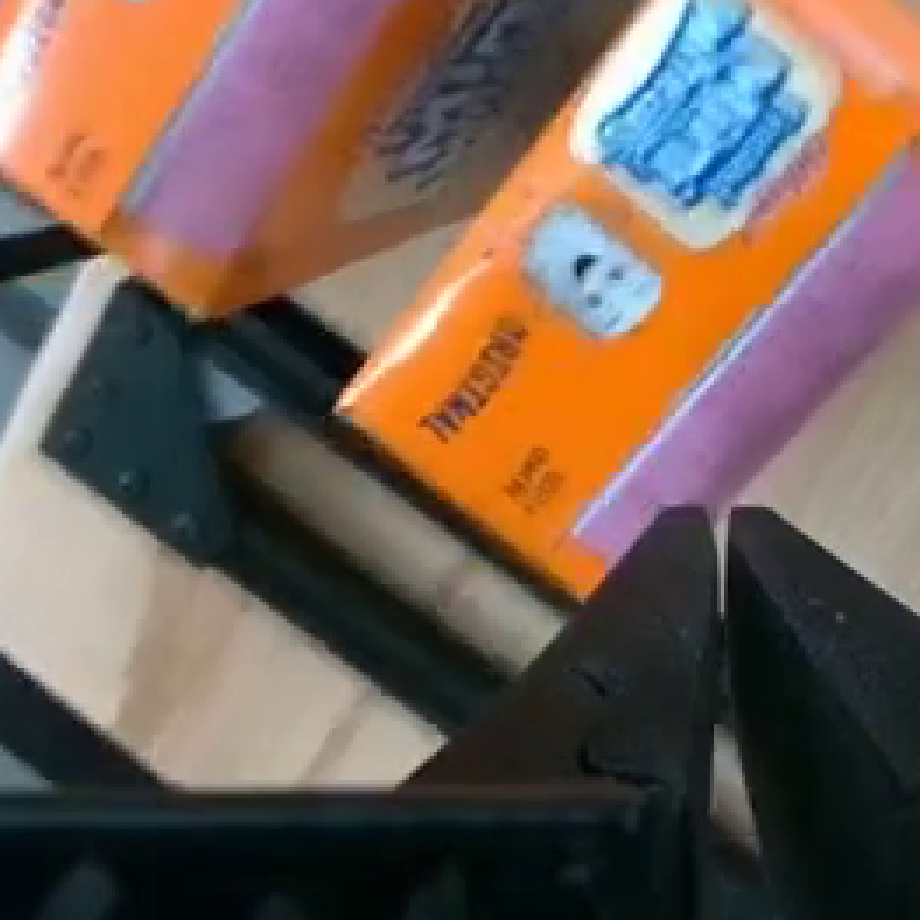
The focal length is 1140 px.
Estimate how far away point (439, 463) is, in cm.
12.5
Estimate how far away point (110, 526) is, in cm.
33.2
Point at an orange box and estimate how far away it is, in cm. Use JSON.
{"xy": [781, 159], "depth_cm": 10.8}
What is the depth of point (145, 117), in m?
0.12
